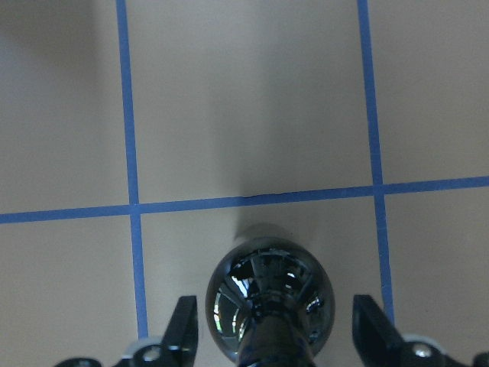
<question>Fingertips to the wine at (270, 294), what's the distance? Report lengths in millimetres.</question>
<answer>Around 26 millimetres, I'd say.</answer>
